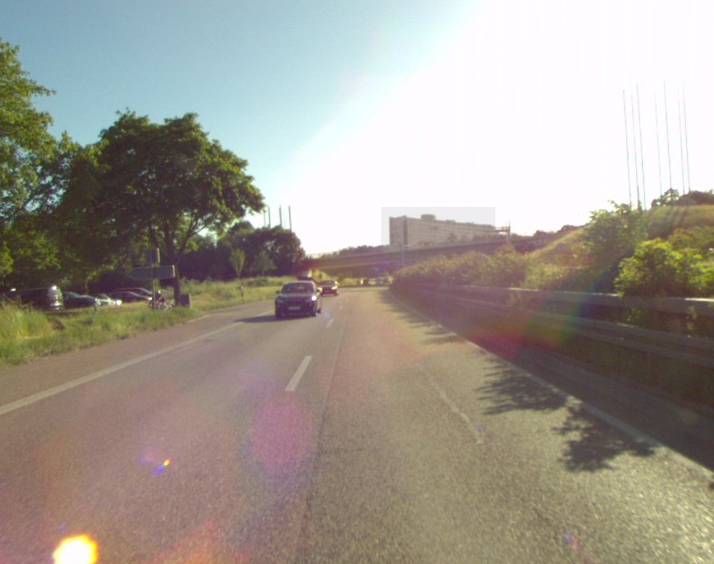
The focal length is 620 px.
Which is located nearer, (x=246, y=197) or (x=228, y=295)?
(x=246, y=197)

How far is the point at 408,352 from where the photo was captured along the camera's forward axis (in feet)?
43.2

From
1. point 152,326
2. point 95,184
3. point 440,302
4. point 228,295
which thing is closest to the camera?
point 152,326

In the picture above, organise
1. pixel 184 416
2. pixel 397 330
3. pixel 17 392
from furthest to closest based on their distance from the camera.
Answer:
pixel 397 330 → pixel 17 392 → pixel 184 416

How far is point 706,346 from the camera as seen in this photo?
7.27 m

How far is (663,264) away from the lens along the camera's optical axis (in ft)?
27.0

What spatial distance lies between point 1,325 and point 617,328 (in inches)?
637

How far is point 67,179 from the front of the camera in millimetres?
31873

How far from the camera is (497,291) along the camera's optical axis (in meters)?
17.7

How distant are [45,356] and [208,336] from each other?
5.35 metres

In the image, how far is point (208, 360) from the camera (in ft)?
43.7

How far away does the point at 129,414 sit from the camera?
8.19 meters

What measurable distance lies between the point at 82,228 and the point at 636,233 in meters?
37.7

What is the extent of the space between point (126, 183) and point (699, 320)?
33892 millimetres

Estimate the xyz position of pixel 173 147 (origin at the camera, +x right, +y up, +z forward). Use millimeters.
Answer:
(-11000, 8043, 37470)

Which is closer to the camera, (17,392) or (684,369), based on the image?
(684,369)

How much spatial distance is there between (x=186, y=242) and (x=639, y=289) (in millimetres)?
36062

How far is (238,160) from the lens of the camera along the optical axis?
42511 mm

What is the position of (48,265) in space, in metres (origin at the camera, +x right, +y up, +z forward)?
(-33.31, 1.77, 67.42)

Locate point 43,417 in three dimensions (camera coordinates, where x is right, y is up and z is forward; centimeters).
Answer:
(-416, -180, 829)

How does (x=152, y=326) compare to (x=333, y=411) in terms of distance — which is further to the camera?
(x=152, y=326)

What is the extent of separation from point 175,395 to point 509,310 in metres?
8.32

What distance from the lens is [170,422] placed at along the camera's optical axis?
7.65 metres
